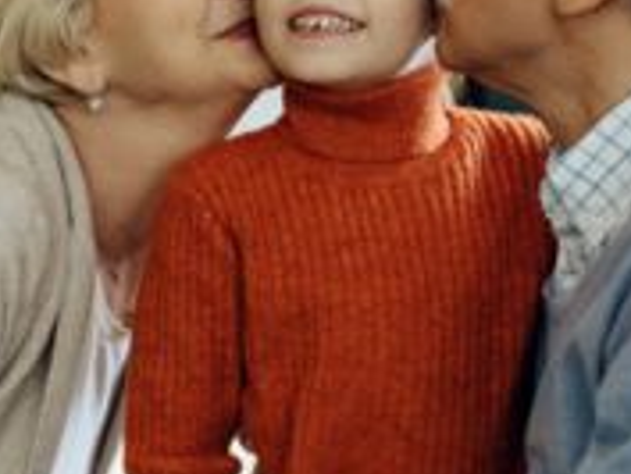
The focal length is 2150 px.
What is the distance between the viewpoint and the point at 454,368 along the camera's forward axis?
5.14 ft

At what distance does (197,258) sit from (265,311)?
0.06 metres

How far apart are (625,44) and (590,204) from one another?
0.11 m

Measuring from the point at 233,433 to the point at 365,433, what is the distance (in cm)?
13

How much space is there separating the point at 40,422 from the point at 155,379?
0.09 metres

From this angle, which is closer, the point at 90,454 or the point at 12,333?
the point at 12,333

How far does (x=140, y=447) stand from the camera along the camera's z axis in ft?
5.24

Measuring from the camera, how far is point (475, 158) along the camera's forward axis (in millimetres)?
1621

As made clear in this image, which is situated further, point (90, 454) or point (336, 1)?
point (90, 454)

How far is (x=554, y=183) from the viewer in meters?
1.44

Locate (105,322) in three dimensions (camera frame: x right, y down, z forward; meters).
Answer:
(-0.17, 0.07, 1.77)

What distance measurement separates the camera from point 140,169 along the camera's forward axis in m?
1.73

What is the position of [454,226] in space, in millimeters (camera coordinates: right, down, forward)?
(102, -8, 1578)

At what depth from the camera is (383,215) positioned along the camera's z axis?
1563 millimetres

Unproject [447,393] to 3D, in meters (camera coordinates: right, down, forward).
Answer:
(0.10, 0.11, 1.57)

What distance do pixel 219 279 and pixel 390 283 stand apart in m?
0.12

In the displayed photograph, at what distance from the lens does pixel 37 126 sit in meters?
1.63

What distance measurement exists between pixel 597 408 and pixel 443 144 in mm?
377

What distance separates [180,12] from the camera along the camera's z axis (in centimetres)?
166

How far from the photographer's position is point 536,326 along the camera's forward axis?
160cm
